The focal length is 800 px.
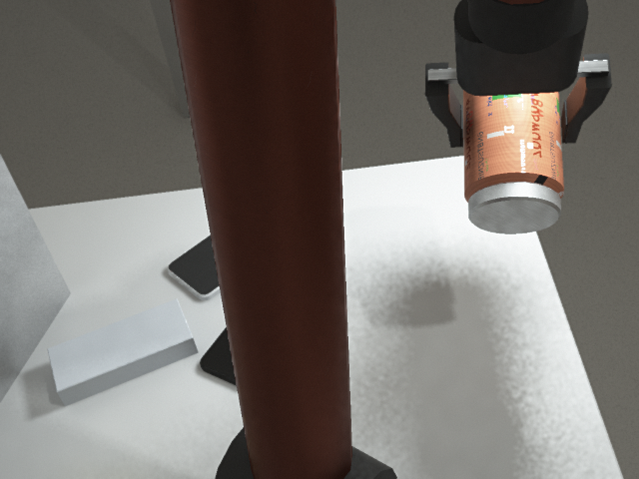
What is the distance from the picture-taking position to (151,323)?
0.766m

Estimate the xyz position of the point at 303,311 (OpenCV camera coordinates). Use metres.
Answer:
(-0.008, 0.035, 0.383)

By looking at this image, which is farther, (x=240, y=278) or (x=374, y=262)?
(x=374, y=262)

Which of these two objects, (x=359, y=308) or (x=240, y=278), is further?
(x=359, y=308)

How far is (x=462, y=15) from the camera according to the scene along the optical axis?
502mm

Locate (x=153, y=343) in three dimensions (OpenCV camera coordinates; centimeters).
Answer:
(-15.6, 9.8, 74.8)

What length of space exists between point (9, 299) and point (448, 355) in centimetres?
41.2

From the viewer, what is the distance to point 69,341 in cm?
76.2

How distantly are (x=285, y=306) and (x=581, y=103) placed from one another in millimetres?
303

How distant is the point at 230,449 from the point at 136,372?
10.00 inches

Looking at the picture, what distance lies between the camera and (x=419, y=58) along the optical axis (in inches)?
97.04

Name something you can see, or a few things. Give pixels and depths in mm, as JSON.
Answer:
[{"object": "box", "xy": [121, 352], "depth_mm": 744}]

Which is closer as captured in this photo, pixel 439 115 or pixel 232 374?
pixel 439 115

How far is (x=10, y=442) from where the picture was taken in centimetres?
71.7

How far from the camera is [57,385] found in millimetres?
726

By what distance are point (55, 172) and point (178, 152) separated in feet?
1.164

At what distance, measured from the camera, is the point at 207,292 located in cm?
80.8

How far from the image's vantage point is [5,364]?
75.1 centimetres
